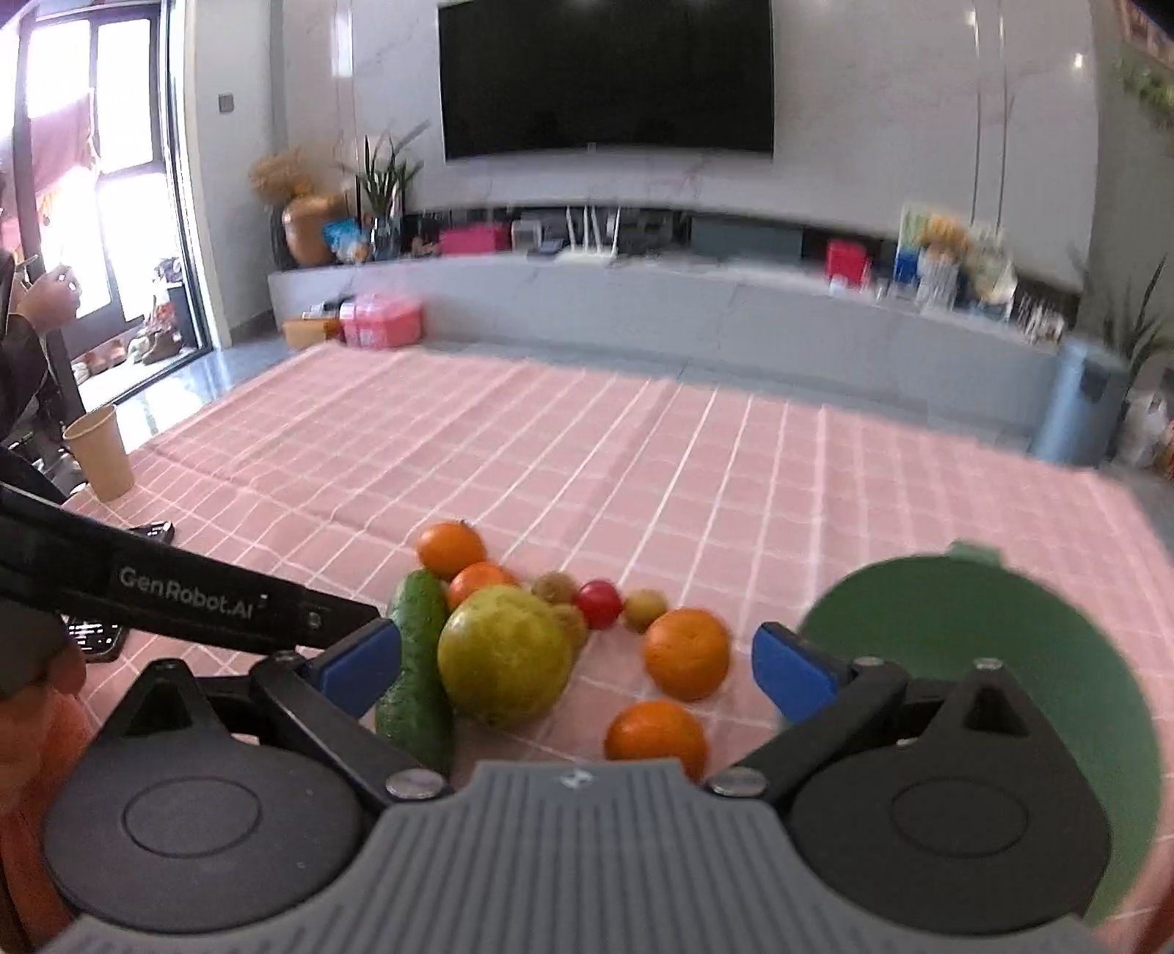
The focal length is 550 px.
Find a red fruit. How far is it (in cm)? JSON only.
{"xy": [601, 604], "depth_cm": 29.2}
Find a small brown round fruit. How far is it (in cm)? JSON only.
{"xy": [646, 607], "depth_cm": 29.2}
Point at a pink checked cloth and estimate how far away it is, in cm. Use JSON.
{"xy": [731, 501], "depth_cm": 40.1}
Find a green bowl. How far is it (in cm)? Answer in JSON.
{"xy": [931, 614], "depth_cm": 22.8}
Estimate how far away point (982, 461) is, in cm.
44.1
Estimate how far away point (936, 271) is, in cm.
131.7
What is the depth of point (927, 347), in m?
1.340
